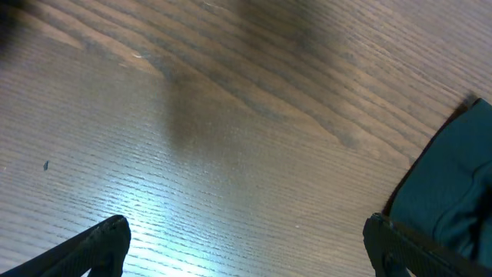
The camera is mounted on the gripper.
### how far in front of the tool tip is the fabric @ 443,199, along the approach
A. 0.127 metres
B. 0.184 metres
A.

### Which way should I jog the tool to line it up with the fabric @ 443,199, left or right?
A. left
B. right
B.

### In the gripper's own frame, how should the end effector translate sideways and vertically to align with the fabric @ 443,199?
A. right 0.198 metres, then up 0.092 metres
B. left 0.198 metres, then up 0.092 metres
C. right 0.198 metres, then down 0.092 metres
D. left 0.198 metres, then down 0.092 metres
C.

